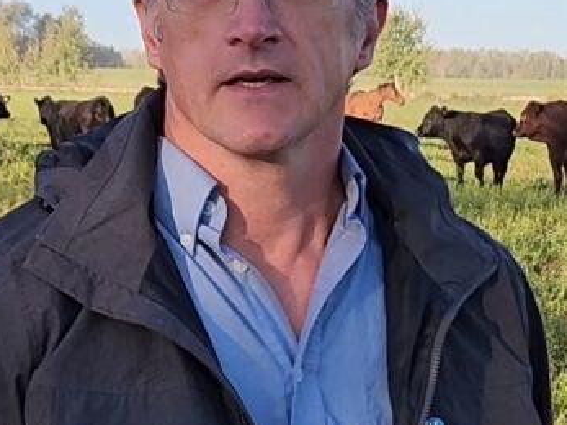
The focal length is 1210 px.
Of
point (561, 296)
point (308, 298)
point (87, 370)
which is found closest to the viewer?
point (87, 370)

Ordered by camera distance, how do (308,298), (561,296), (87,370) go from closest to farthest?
1. (87,370)
2. (308,298)
3. (561,296)

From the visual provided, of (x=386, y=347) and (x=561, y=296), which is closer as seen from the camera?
(x=386, y=347)

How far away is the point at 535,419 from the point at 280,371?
0.48 metres

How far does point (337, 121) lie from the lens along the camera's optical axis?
210 centimetres

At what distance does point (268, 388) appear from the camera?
1.95m

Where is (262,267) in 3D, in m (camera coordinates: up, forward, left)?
(-0.09, 2.07, 0.04)

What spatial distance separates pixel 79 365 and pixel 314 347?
0.42 meters

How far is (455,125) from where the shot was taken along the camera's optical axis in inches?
833

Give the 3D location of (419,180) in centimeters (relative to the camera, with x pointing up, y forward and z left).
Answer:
(6, 227, -25)

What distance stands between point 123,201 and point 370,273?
505mm

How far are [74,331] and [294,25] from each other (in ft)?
2.01

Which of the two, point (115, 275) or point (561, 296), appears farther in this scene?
point (561, 296)

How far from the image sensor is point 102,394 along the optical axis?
176cm

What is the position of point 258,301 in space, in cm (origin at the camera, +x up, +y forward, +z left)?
(-15, 200, 4)

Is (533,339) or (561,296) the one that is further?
(561,296)

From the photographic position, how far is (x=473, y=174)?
24795 millimetres

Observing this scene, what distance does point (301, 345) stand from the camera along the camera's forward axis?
6.53 feet

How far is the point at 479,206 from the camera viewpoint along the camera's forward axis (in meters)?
16.2

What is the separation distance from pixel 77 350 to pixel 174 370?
15 centimetres

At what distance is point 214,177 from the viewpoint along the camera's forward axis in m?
2.02

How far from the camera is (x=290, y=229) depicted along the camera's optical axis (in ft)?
6.87

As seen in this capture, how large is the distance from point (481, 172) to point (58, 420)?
19391 mm
